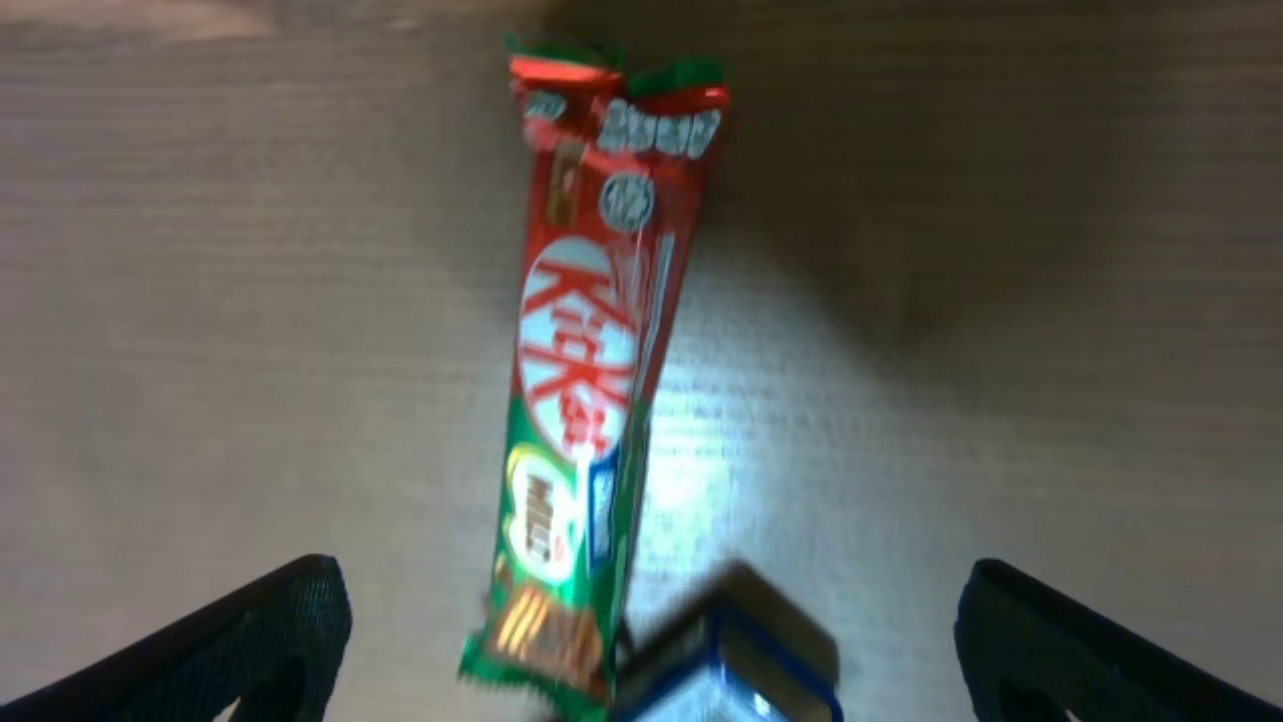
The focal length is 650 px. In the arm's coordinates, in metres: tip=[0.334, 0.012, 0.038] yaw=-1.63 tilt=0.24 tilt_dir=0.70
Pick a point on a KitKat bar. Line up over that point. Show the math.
KitKat bar: at (622, 129)
Going straight down, the gripper lands at: (679, 456)
Error right in the picture ≈ -0.009 m
Error up in the picture ≈ 0.066 m
Picture right, in the arm's axes = (cos(yaw), sin(yaw)) = (cos(-1.63), sin(-1.63)) = (-0.059, -0.998)
Picture up, in the arm's axes = (-sin(yaw), cos(yaw)) = (0.998, -0.059)
Move = error right * picture right + error up * picture up = -0.009 * (-0.059, -0.998) + 0.066 * (0.998, -0.059) = (0.066, 0.005) m
Target = tip + move = (0.334, 0.012) + (0.066, 0.005) = (0.400, 0.017) m
Length of the move = sqrt(0.066^2 + 0.005^2) = 0.066 m
Lined up already (within 0.02 m)? 0.066 >= 0.02, so no
